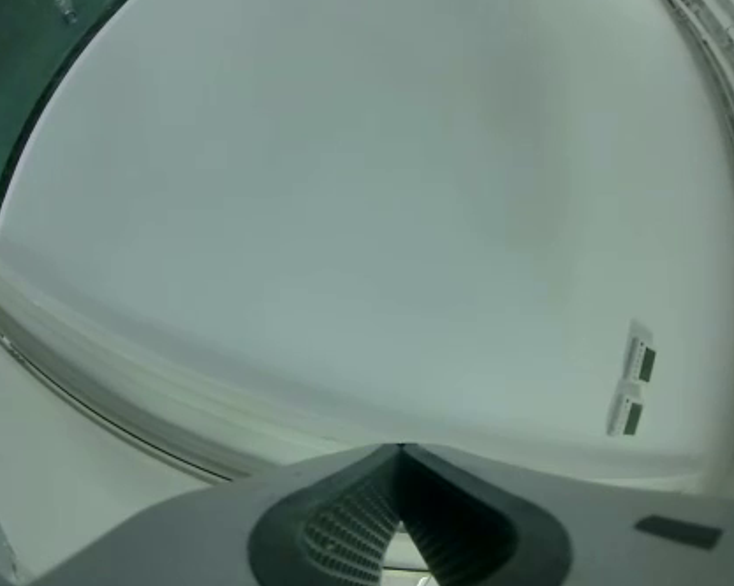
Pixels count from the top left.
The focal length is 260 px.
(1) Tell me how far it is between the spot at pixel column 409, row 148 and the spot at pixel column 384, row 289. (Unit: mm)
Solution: around 209 mm
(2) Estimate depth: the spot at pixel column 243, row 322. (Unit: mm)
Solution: around 321 mm
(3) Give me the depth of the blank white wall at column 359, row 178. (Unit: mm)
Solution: around 348 mm
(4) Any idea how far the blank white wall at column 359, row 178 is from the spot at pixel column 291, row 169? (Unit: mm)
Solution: around 93 mm
